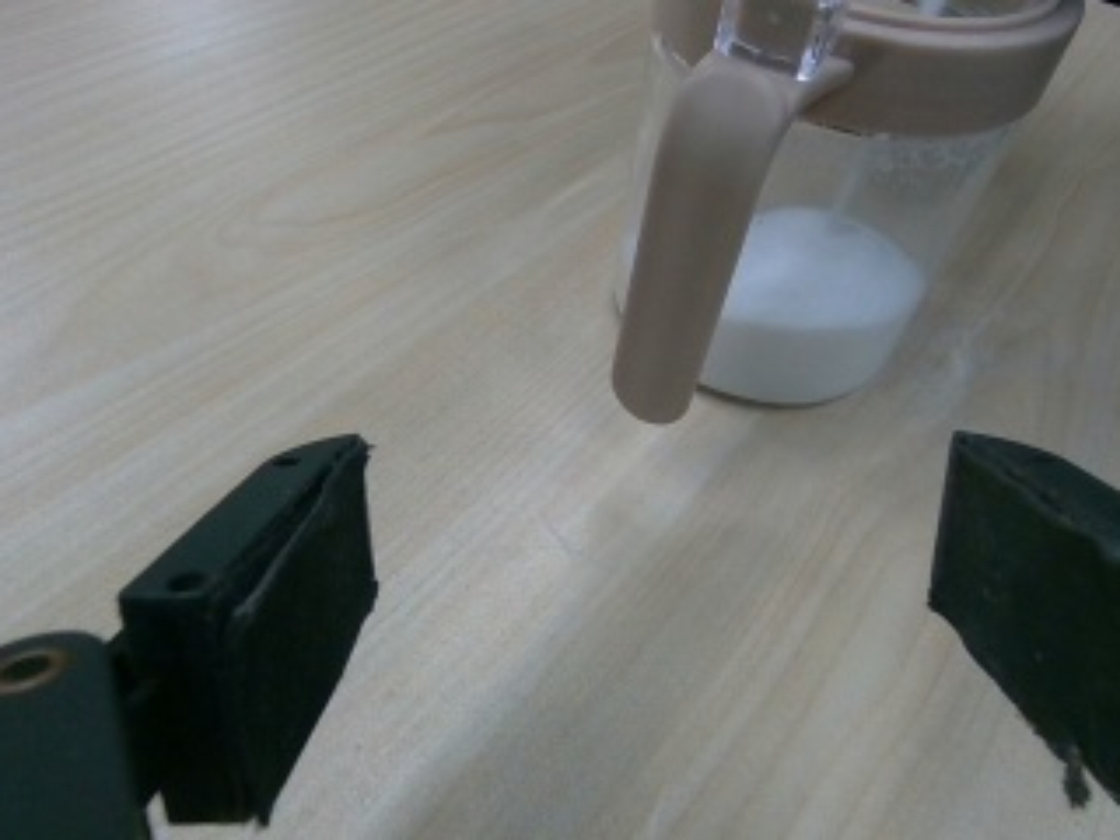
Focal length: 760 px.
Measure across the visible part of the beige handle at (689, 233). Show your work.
True span ≈ 6.4 cm
Opposite edges: (615, 385), (769, 71)
Span in the image = sqrt((769 - 615)^2 + (385 - 71)^2) = 350 px
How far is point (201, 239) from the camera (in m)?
0.213
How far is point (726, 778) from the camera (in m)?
0.135
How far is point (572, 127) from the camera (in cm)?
27.3
